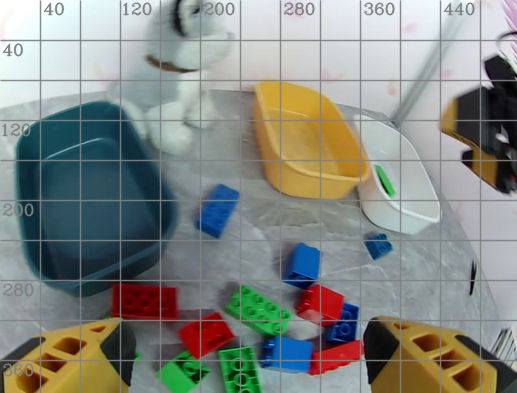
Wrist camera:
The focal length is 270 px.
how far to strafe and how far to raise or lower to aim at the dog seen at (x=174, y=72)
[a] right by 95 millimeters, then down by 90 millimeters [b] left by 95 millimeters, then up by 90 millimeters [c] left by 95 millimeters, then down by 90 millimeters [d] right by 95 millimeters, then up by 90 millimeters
[b]
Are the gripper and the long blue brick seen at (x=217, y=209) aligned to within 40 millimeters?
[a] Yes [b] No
[b]
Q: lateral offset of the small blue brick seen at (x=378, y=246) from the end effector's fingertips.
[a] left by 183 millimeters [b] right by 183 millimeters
[b]
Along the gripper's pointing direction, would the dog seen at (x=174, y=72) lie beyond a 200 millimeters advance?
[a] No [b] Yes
[b]
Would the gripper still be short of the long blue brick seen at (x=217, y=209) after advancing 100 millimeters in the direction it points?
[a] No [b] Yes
[b]
